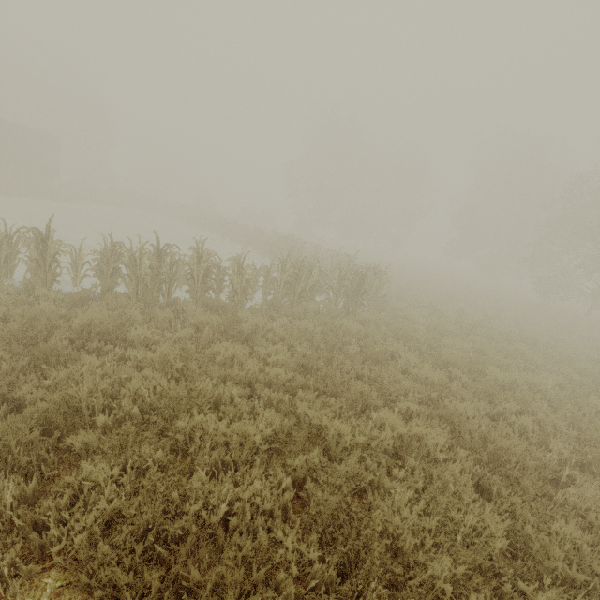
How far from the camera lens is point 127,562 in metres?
2.22

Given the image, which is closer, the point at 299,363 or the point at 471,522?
the point at 471,522

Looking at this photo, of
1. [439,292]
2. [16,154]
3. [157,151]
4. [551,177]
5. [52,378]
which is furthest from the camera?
[157,151]

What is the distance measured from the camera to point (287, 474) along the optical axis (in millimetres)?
3539

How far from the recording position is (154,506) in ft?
9.34

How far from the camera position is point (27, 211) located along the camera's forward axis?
68.4ft

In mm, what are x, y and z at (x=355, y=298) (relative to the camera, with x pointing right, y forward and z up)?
(2156, 11594, 54)

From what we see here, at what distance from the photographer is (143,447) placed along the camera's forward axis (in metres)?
3.29

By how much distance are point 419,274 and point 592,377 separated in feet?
61.4

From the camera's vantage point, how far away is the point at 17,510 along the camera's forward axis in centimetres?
251

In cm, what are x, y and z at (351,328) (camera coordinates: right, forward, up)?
(141, 829, -79)

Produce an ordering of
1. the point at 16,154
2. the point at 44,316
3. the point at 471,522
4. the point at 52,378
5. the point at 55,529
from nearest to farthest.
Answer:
1. the point at 55,529
2. the point at 471,522
3. the point at 52,378
4. the point at 44,316
5. the point at 16,154

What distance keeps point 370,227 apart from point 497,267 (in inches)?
680

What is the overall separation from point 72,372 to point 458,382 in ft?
24.6

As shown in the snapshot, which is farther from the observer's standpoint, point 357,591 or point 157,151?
point 157,151

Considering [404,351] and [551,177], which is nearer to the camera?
[404,351]

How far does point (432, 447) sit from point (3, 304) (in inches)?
294

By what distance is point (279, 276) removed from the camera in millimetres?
10172

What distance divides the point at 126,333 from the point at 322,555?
4992 mm
